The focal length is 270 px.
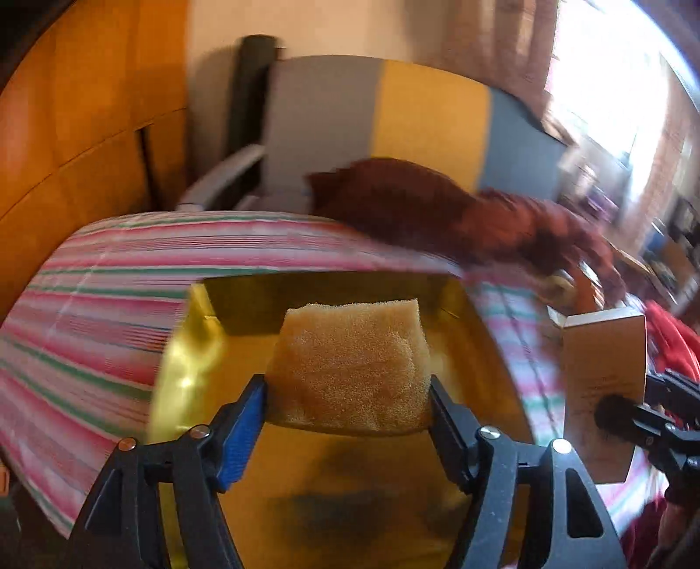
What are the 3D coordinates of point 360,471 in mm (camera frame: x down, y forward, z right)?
(133, 186, 13)

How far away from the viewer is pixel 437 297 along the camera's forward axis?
29.8 centimetres

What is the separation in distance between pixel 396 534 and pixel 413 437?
3.46 inches

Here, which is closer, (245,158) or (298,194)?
(245,158)

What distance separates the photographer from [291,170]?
0.852 m

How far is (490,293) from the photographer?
0.343 meters

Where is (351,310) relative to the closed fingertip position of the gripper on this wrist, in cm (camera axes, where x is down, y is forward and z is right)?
(-3.2, 0.1, 0.4)

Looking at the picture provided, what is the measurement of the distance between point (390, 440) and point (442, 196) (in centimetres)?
32.1

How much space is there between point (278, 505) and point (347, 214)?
1.313ft

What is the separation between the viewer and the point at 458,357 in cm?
26.4

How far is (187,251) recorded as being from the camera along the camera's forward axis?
35.3 cm

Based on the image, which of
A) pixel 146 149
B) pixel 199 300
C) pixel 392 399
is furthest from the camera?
pixel 146 149

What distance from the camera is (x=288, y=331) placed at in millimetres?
134

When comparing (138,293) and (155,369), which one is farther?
(138,293)

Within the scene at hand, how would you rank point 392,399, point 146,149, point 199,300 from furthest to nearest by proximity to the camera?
1. point 146,149
2. point 199,300
3. point 392,399

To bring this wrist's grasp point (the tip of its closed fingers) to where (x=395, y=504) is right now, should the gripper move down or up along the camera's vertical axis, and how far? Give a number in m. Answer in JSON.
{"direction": "down", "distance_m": 0.122}

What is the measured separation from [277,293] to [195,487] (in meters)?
0.224

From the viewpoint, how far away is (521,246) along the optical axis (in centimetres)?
40.2

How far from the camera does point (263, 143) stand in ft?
2.615

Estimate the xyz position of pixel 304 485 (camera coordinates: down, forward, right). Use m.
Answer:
(0.140, 0.174, -0.031)

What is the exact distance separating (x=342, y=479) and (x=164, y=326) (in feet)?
0.813

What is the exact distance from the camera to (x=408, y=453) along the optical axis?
0.647 feet

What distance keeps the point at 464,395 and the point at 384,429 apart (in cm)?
17.5

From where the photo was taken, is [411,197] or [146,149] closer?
[411,197]

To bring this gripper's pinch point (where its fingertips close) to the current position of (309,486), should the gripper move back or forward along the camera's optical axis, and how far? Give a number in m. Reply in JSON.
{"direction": "forward", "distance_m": 0.044}

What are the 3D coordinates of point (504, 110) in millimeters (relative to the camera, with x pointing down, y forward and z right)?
(-696, 638, 573)

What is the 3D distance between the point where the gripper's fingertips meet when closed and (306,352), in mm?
22
